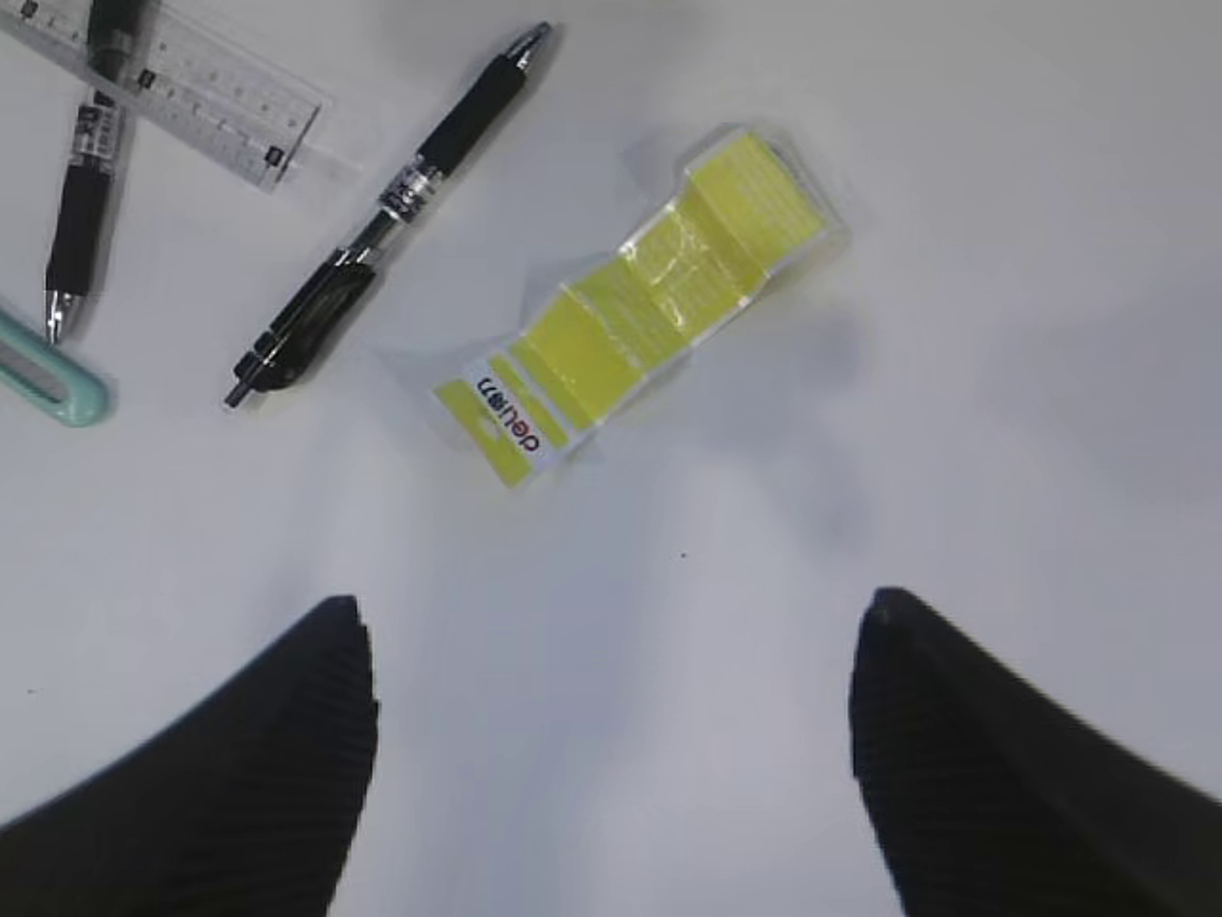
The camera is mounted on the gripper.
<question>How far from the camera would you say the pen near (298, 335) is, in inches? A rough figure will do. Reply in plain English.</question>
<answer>In camera coordinates, the pen near (298, 335) has a depth of 11 in.</answer>
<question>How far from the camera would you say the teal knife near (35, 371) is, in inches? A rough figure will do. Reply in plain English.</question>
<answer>In camera coordinates, the teal knife near (35, 371) has a depth of 11 in.</answer>
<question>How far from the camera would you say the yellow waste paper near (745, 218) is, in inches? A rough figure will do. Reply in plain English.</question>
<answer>In camera coordinates, the yellow waste paper near (745, 218) has a depth of 10 in.</answer>
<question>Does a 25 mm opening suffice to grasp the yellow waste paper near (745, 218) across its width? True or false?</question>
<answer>false</answer>
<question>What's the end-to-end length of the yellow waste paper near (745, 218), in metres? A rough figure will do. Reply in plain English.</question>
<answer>Judging from the image, the yellow waste paper near (745, 218) is about 0.12 m long.</answer>
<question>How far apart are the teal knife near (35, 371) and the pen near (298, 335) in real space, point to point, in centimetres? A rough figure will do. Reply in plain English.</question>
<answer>The distance of the teal knife near (35, 371) from the pen near (298, 335) is about 8 cm.</answer>
